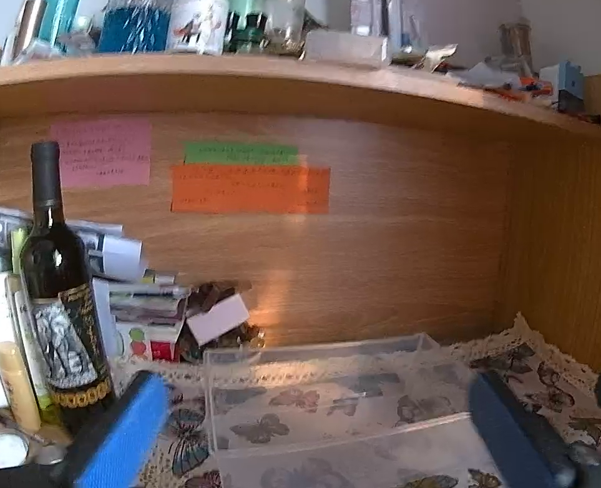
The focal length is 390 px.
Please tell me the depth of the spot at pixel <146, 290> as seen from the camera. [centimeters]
38.8 cm
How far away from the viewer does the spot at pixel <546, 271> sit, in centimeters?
48.1 cm
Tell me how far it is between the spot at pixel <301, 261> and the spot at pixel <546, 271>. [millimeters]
364 mm
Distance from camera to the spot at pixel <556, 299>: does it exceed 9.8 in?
Yes
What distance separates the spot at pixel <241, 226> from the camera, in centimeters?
49.5 cm
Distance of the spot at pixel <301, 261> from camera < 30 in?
Yes
